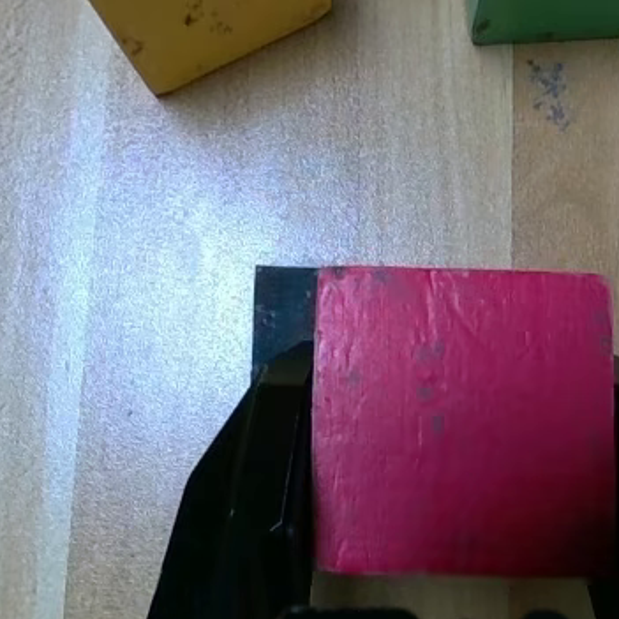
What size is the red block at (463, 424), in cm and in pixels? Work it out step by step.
Real span ≈ 4.0 cm
Edge pixels: (463, 272), (463, 574)
Apparent span = 574 − 272 = 302 px
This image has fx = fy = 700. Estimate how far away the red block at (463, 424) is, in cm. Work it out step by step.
Distance from the camera = focal length × real span / apparent span = 700 × 4.0 / 302 = 9.3 cm
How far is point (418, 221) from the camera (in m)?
0.135
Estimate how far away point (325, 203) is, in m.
0.136
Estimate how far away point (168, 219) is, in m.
0.135
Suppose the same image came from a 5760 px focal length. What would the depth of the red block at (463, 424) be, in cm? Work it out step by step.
Distance from the camera = focal length × real span / apparent span = 5760 × 4.0 / 302 = 76.3 cm
